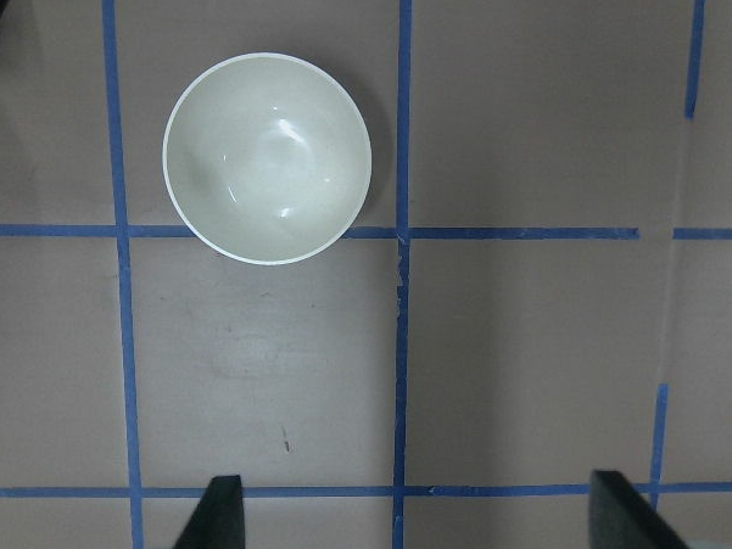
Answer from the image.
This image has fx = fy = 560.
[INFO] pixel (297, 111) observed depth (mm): 462
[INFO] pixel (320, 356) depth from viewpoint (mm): 503
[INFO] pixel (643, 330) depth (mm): 507
